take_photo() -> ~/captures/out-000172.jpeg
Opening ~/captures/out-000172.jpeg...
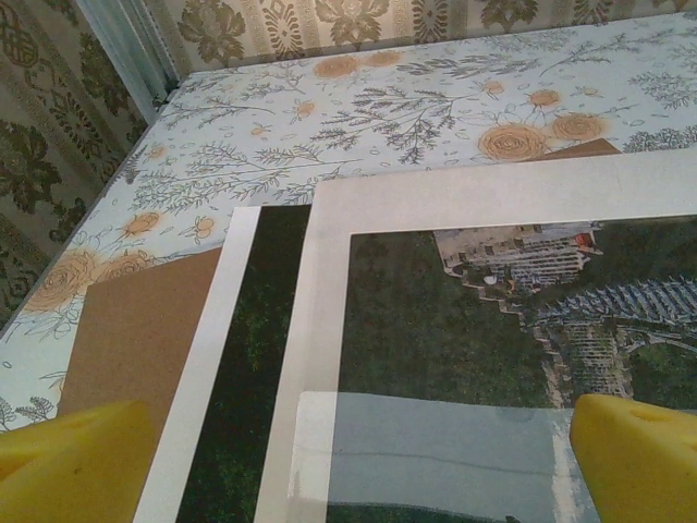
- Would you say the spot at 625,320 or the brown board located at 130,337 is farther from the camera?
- the brown board located at 130,337
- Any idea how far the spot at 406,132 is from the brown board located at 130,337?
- 20.5cm
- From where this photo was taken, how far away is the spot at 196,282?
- 22.2cm
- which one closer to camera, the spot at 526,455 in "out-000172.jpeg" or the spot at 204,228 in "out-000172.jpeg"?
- the spot at 526,455 in "out-000172.jpeg"
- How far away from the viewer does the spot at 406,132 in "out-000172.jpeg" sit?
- 28.3cm
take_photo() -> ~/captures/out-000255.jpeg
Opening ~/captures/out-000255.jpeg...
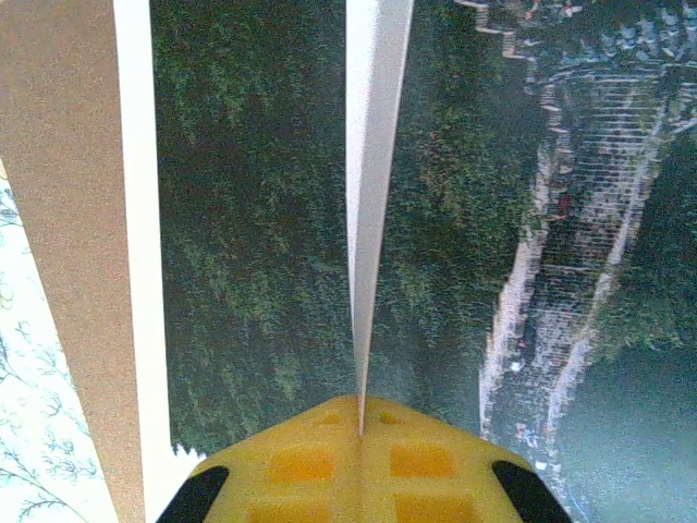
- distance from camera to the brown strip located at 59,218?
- 19.2cm
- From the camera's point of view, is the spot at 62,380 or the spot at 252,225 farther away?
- the spot at 62,380
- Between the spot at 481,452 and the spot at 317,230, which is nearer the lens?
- the spot at 481,452
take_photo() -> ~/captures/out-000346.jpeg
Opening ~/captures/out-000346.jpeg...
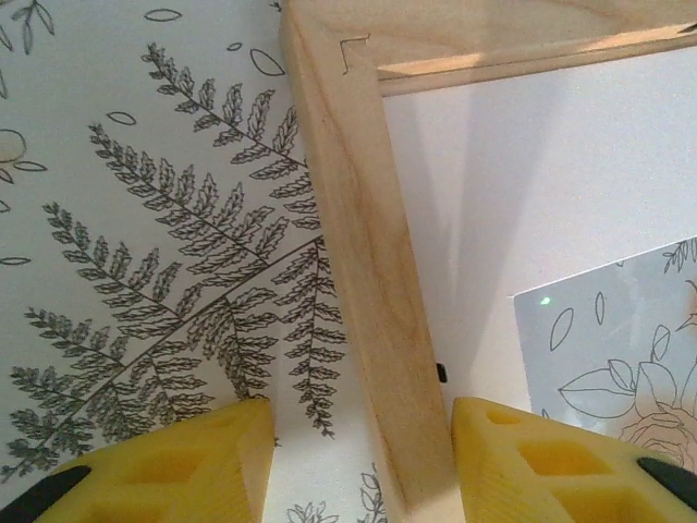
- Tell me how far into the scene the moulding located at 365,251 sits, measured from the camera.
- 8.4cm
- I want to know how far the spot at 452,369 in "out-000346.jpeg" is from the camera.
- 10.4cm
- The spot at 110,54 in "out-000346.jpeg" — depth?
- 8.4cm
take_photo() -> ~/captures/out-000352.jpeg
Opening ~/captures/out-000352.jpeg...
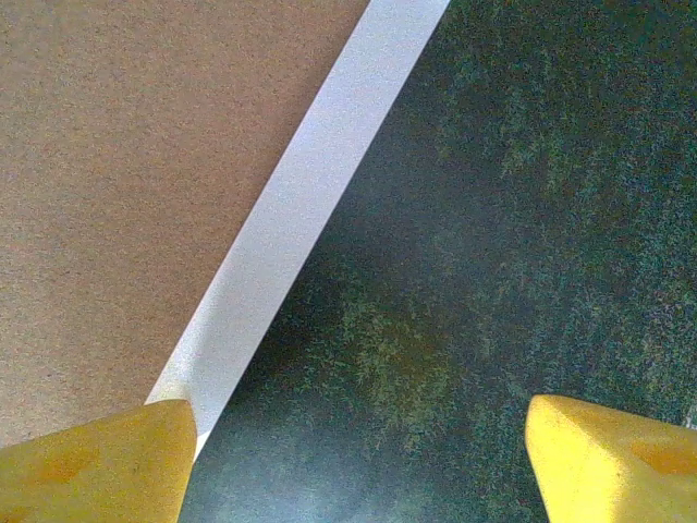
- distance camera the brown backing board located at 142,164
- 9.0cm
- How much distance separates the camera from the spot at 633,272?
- 12.5cm
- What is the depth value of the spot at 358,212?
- 10.2cm
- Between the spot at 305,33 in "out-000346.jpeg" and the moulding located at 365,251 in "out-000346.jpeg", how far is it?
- 4.3cm
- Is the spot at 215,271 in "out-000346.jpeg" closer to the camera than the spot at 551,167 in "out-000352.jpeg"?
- yes
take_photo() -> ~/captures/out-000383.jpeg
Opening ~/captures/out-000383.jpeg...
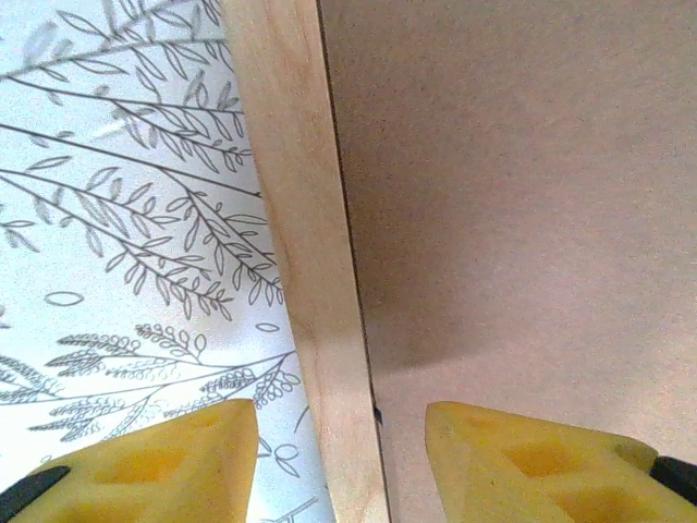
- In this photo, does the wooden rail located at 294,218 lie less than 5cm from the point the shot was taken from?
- no
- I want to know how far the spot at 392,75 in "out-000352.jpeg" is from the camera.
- 10.1cm
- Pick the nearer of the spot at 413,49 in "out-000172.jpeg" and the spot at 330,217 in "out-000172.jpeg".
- the spot at 330,217 in "out-000172.jpeg"
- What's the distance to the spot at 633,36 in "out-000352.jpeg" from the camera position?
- 11.7cm
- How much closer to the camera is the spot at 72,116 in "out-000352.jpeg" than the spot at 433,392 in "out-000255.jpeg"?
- 6.3cm
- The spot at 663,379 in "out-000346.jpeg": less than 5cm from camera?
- no
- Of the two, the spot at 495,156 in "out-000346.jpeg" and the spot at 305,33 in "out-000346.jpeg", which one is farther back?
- the spot at 495,156 in "out-000346.jpeg"
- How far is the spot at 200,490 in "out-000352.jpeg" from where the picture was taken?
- 9.9cm
